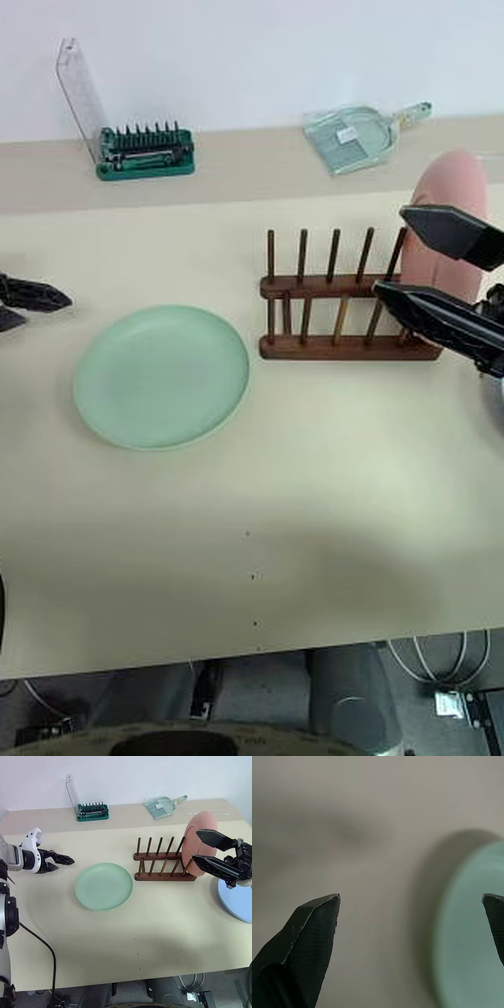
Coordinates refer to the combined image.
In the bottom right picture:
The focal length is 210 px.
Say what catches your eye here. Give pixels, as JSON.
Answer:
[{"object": "green plate", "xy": [471, 934]}]

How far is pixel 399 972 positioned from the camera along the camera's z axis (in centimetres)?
14.3

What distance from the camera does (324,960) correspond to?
0.082 meters

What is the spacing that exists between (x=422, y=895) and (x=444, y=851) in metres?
0.043

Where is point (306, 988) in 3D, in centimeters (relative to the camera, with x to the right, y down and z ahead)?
(-2.3, 3.4, 6.7)

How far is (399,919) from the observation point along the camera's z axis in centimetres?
14.8

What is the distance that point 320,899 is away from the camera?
8.9cm

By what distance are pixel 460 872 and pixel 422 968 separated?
0.281 feet

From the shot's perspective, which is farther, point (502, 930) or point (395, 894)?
point (395, 894)

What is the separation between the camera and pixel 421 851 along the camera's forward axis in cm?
16.1

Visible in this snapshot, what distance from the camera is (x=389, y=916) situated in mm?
145

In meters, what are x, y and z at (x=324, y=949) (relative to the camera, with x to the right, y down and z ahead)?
(-0.021, 0.026, 0.082)

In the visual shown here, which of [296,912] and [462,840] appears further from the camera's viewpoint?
[462,840]

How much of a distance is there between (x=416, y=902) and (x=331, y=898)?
0.079 m

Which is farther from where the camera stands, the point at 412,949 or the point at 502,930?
the point at 412,949

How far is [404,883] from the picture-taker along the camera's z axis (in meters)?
0.153

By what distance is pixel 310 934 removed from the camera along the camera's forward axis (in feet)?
0.233

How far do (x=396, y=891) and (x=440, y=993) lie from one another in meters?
0.082
